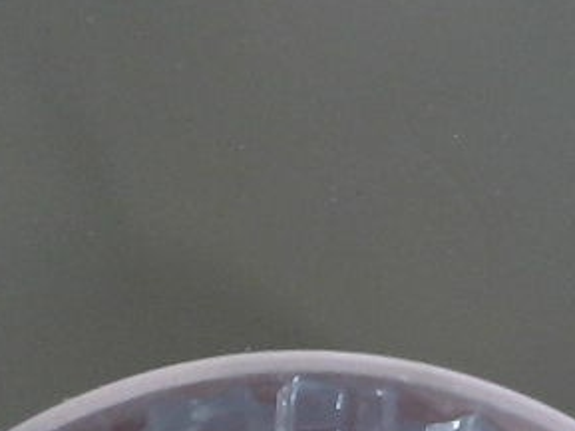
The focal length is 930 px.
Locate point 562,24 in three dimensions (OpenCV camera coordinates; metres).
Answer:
(0.077, -0.054, 0.257)

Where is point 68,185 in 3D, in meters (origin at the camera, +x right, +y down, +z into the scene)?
(-0.061, -0.008, 0.260)

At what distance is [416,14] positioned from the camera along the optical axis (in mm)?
258

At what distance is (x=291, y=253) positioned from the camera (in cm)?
25.7

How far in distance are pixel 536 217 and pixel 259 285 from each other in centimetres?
7.9

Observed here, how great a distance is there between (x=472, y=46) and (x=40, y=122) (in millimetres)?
123

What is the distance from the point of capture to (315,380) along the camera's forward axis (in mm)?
189

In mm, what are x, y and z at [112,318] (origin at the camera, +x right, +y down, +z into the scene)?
(-48, 28, 259)

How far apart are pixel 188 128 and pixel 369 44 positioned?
0.06m

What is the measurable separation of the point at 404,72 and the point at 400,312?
6.7 cm

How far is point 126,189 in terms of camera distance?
260 mm

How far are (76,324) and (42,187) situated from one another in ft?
0.13

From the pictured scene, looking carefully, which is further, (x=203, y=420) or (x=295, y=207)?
(x=295, y=207)

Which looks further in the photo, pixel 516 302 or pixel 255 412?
pixel 516 302

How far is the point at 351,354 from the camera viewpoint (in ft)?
0.83

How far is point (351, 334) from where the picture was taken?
256mm

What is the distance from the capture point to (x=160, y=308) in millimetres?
258

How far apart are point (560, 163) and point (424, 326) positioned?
59 mm

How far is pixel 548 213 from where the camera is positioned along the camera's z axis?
0.837 feet

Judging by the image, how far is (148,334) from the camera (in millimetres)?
258
